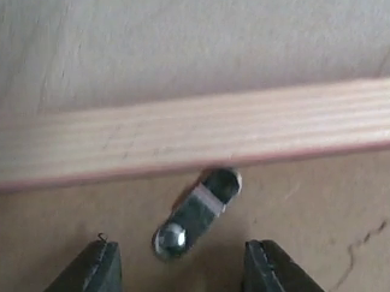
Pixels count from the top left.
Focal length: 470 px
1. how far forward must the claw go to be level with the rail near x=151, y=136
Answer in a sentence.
Projected onto the approach axis, the distance from the fingertips to the rail near x=151, y=136 comes to 1.6 centimetres.
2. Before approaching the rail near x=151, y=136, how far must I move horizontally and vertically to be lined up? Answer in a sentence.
For the TCP to aim directly at the rail near x=151, y=136, the required in-plane correction is 0.7 centimetres left and 2.2 centimetres up.
